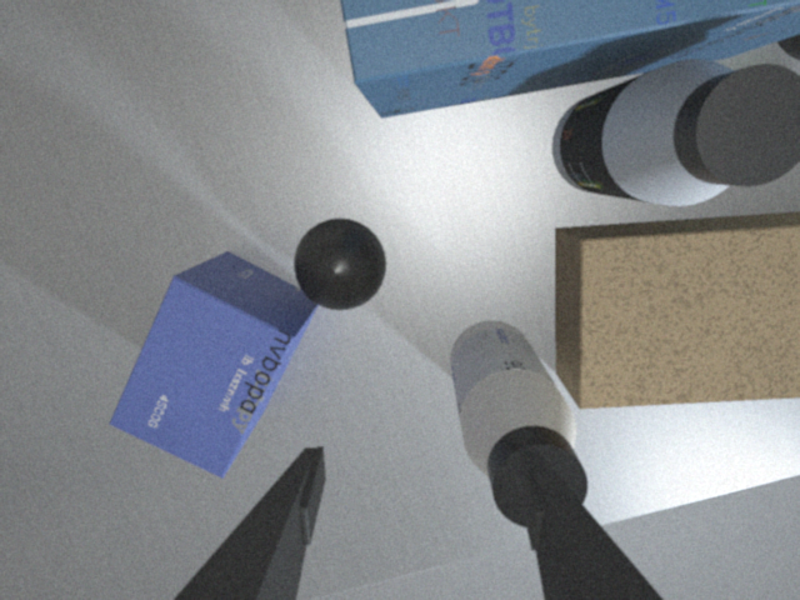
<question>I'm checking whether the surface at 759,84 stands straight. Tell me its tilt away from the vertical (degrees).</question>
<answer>Around 90 deg</answer>
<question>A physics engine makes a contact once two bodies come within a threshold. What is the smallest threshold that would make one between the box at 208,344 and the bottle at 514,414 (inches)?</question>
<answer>Around 2.8 in</answer>
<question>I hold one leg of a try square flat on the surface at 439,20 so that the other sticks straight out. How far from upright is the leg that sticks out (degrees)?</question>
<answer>Around 0 deg</answer>
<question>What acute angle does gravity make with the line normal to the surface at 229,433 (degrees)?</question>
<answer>Around 0 deg</answer>
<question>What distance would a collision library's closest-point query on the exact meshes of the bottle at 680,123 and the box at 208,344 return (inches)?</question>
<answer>Around 5.2 in</answer>
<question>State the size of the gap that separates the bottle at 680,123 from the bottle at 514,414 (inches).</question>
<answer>Around 2.9 in</answer>
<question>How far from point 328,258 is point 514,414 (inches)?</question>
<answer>Around 4.0 in</answer>
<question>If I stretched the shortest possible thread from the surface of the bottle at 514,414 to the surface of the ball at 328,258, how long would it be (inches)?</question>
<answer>Around 1.9 in</answer>
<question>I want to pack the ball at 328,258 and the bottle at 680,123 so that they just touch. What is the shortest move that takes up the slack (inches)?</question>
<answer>Around 3.5 in</answer>
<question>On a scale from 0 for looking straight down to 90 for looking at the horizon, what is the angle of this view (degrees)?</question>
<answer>Around 14 deg</answer>
